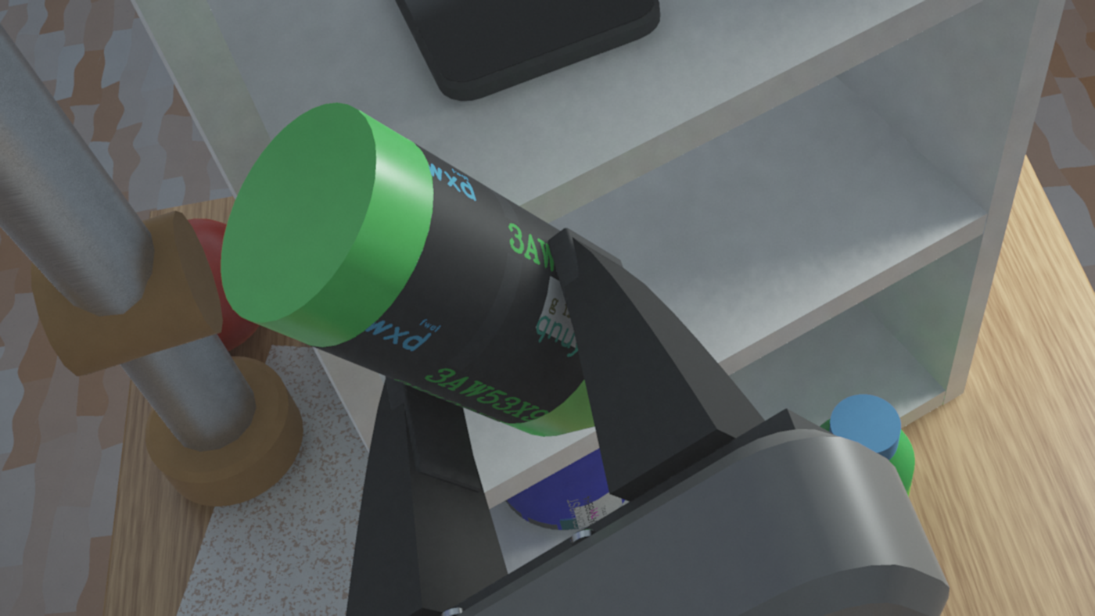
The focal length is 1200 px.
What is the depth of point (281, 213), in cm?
24.0
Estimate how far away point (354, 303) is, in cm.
22.8
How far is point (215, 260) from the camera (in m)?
0.670
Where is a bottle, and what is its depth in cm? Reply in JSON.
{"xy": [405, 271], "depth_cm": 23.0}
